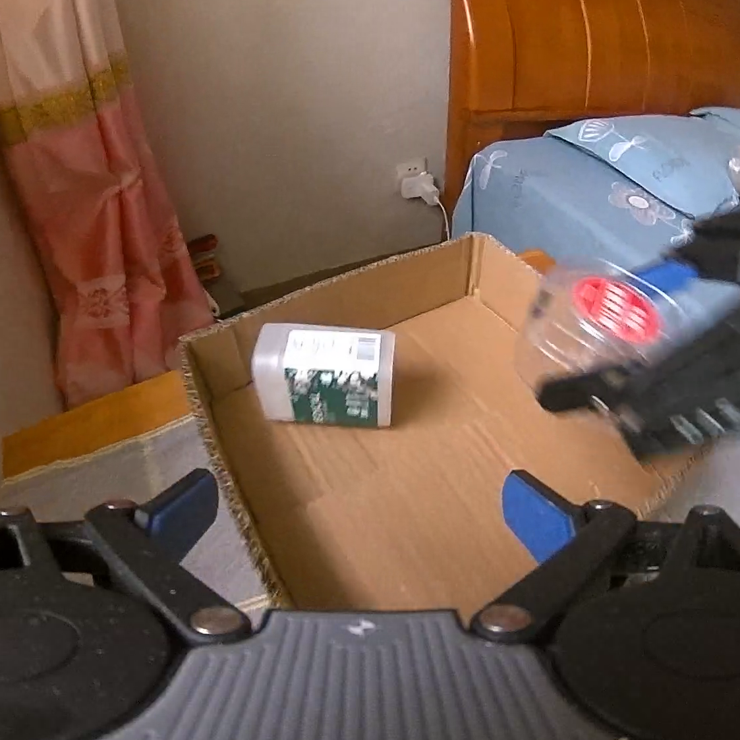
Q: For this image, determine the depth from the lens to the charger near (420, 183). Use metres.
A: Roughly 1.212 m
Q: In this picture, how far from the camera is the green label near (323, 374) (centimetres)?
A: Roughly 28.7 cm
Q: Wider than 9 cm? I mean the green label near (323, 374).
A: No
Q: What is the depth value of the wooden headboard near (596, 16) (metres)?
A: Roughly 0.905 m
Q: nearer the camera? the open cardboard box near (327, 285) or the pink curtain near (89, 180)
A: The open cardboard box
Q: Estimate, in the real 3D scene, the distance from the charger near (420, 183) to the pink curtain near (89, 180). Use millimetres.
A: Roughly 838 mm
